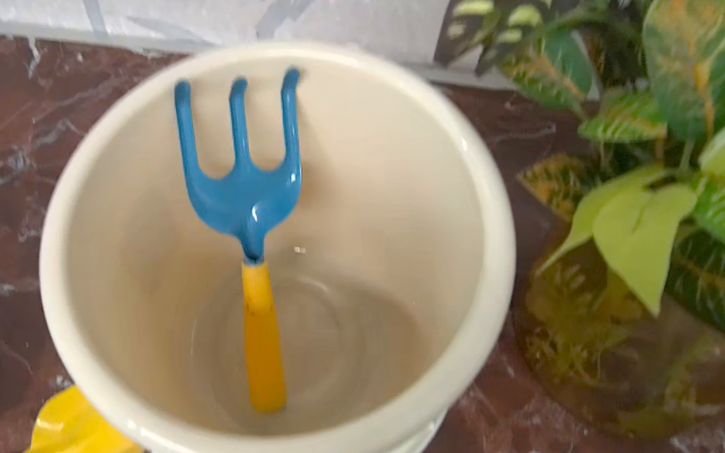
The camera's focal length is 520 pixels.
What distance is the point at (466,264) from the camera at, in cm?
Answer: The point at (466,264) sits about 25.2 centimetres away.
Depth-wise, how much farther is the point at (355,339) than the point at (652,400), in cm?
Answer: That's about 5.4 centimetres.
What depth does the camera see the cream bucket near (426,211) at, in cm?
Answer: Looks like 30.5 centimetres.
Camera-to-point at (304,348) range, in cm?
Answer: Somewhere near 38.9 centimetres.
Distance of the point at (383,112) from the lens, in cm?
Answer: The camera is 29.5 centimetres from the point at (383,112).
